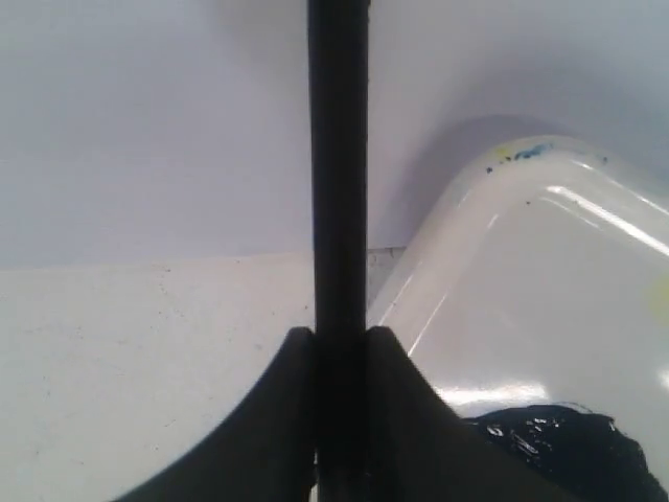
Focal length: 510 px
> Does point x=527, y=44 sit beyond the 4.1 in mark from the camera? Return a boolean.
true
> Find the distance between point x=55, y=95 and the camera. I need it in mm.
161 mm
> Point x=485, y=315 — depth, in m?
0.162 m
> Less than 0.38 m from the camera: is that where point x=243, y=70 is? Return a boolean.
true
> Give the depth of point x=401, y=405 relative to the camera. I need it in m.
0.083 m
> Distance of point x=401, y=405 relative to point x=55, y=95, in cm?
14.3 cm
